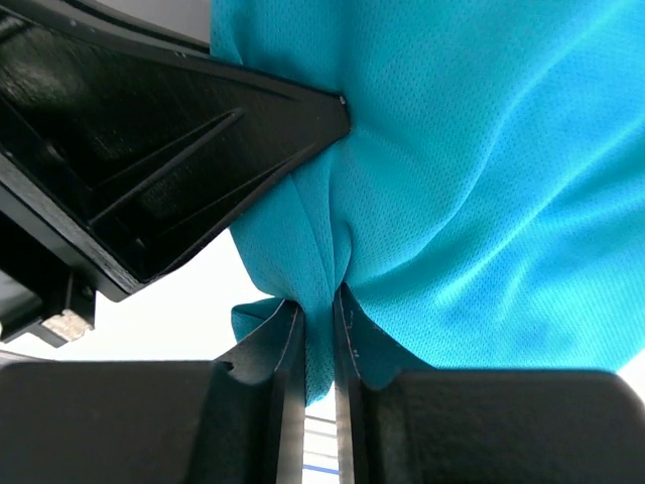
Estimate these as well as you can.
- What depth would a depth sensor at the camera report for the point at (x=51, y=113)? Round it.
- Roughly 9cm.
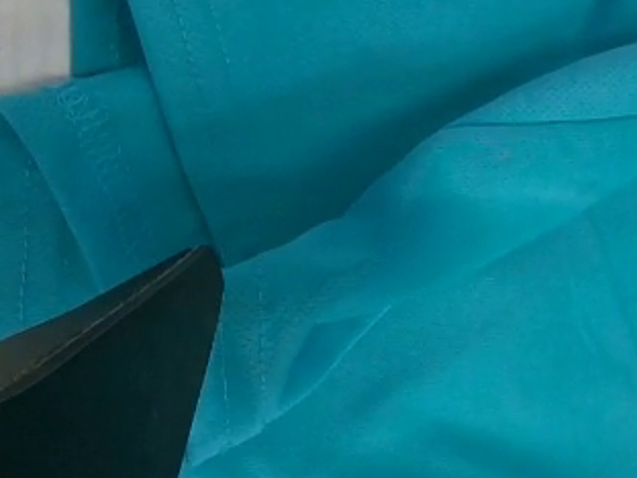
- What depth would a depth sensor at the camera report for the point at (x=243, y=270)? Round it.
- Roughly 20cm.
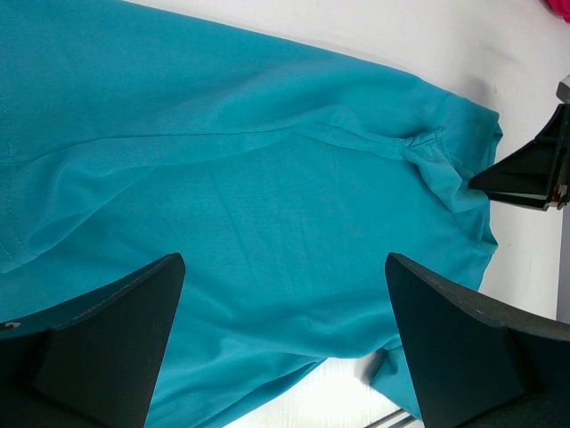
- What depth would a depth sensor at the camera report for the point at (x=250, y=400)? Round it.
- Roughly 28cm.
